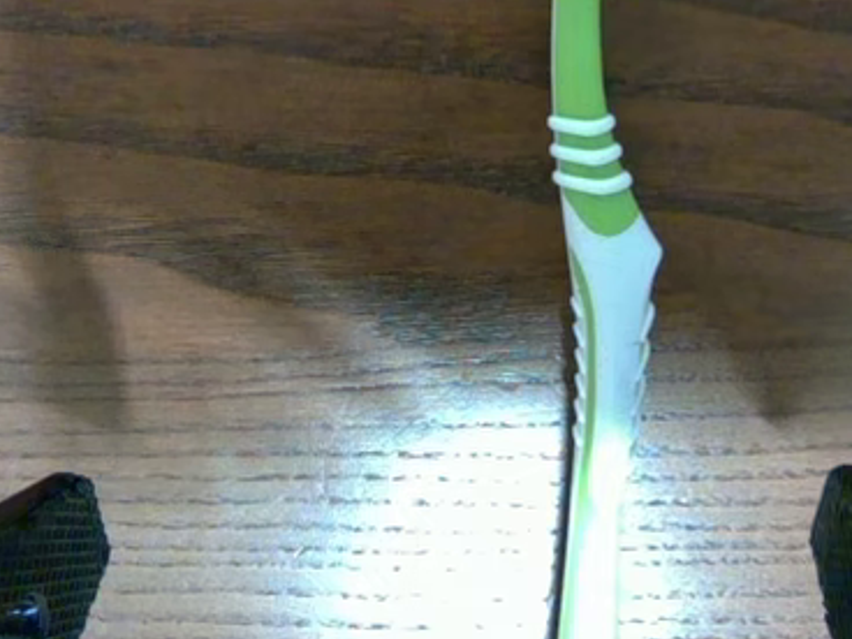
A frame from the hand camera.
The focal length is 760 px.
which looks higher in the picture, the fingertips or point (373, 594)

In the picture, the fingertips appear higher than point (373, 594).

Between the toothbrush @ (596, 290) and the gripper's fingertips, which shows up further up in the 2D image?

The toothbrush @ (596, 290) is further up in the 2D image.

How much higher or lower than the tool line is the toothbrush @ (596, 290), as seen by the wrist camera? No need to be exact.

I'd say 1 in up.

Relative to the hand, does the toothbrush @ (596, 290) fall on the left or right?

Easy: right.

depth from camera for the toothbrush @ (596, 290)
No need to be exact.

Maybe 4 in.

